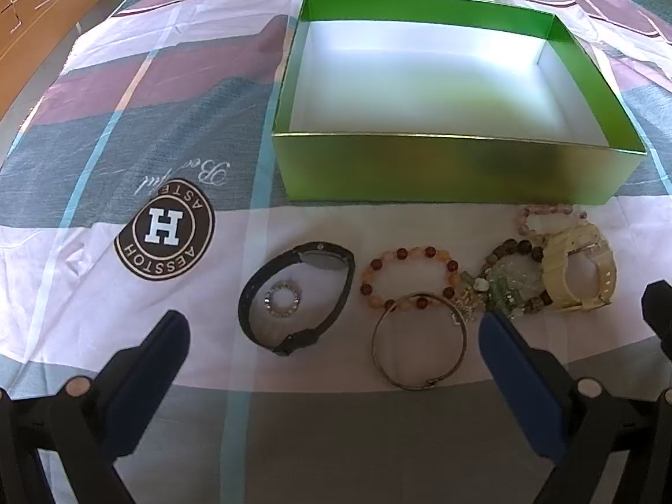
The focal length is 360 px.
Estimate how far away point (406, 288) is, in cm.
22.4
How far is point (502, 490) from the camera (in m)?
0.15
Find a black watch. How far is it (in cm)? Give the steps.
Pixel: (318, 252)
Edge pixels: (266, 263), (331, 325)
Apparent size = √((331 − 266)² + (325 − 263)²) = 90 px
Real size ≈ 5.9 cm
Distance from the camera = focal length × real size / apparent size = 360 × 5.9 / 90 = 23.6 cm
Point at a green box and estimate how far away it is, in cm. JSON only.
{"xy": [389, 80], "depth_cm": 33.2}
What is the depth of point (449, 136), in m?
0.19
